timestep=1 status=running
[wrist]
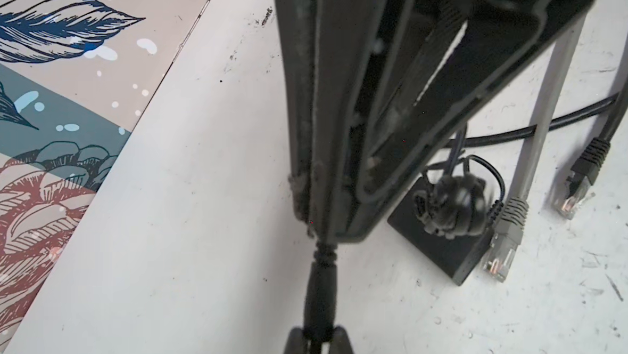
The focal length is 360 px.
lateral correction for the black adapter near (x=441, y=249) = right
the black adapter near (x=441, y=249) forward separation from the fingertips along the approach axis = 10.1 cm
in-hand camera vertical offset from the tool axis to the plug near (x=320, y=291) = up 1.4 cm
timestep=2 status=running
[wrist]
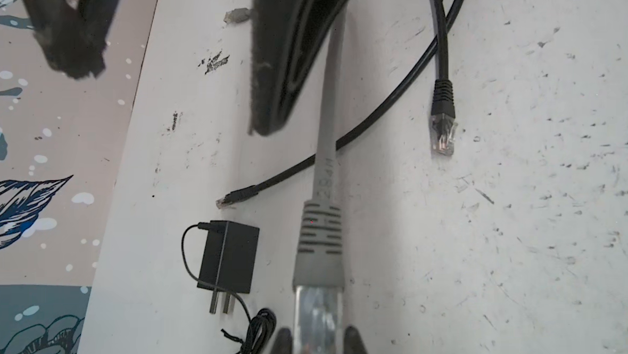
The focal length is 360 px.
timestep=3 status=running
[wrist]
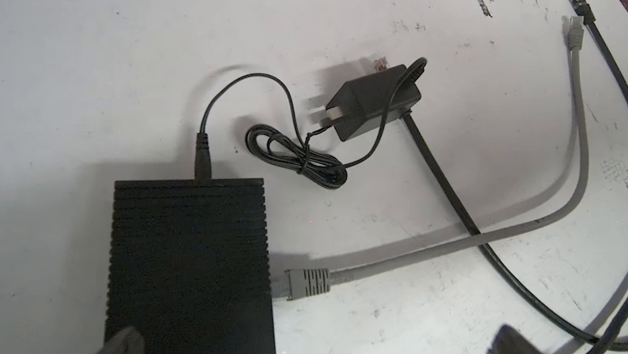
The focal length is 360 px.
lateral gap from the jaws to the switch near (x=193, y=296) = left 4.9 cm
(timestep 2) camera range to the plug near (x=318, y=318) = 8.4 cm
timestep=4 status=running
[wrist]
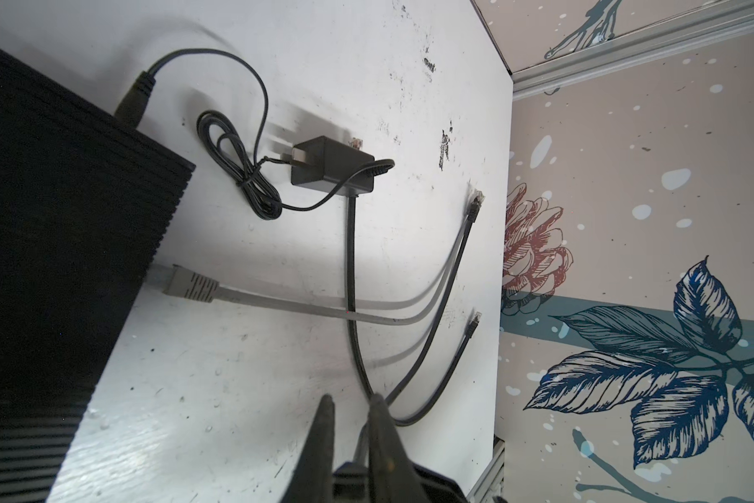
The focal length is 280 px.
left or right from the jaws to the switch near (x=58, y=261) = left
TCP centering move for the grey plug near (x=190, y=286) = left 7.5 cm, up 1.1 cm
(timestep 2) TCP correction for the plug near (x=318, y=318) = right 0.2 cm, up 1.5 cm
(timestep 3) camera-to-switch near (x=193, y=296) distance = 14.8 cm
